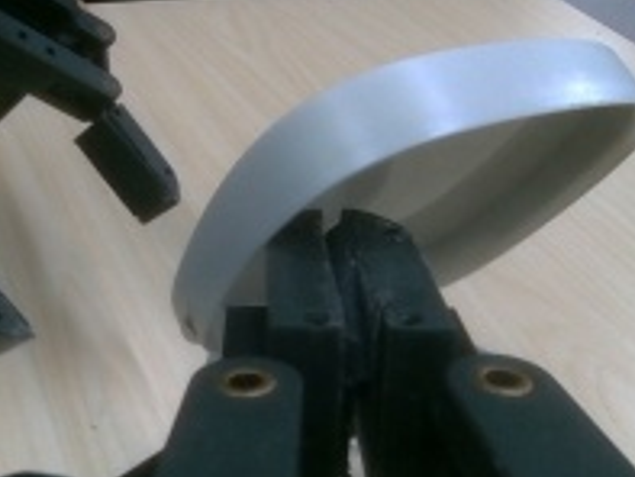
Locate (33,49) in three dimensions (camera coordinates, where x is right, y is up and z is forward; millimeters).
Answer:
(-91, 61, 217)

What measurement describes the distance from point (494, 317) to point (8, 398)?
0.683 feet

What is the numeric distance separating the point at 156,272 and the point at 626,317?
223 mm

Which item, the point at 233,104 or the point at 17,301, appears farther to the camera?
the point at 233,104

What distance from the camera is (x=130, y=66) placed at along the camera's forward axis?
420 millimetres

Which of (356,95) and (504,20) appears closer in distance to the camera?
(356,95)

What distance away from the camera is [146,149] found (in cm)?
24.6

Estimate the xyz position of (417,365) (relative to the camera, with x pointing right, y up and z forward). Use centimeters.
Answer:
(1.1, -1.4, 7.8)

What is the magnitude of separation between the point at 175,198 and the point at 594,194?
0.895 ft

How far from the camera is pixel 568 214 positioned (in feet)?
1.316

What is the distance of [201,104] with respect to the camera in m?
0.405

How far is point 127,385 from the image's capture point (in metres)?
0.256

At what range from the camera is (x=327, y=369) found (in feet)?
0.261

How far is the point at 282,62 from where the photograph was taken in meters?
0.461

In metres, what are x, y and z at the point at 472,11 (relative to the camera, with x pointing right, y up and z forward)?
(0.129, 0.192, 0.596)

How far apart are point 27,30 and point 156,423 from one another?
141 millimetres

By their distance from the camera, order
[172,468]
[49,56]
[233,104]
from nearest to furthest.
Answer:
[172,468], [49,56], [233,104]

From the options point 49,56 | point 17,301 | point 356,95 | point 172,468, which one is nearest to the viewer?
point 172,468

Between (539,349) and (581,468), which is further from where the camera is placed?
(539,349)

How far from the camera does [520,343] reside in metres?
0.317

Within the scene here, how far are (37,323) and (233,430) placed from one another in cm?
22.9

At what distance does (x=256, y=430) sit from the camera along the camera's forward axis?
2.48 inches
